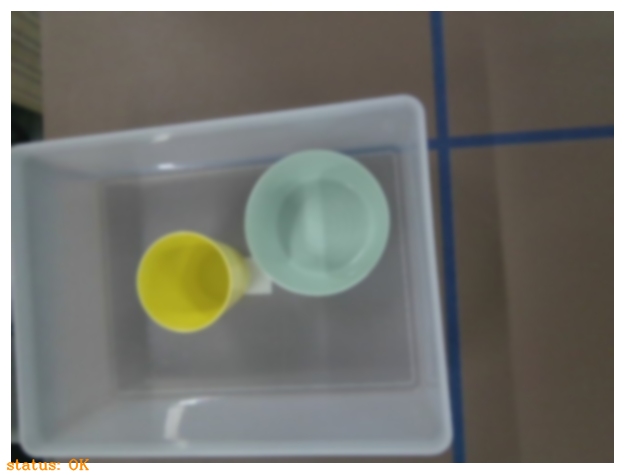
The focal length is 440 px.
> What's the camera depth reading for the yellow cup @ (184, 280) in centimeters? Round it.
39 cm
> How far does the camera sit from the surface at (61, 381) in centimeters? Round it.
37 cm
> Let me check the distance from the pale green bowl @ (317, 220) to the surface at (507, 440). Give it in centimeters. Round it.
25 cm
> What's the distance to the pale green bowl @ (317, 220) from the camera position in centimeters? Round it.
40 cm
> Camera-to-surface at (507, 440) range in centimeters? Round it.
38 cm
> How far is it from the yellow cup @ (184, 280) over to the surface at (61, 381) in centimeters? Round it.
13 cm
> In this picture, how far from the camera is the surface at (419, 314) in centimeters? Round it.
38 cm
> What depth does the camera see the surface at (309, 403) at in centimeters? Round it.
39 cm
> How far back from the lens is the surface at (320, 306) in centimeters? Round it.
40 cm
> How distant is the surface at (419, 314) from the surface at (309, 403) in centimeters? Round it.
13 cm
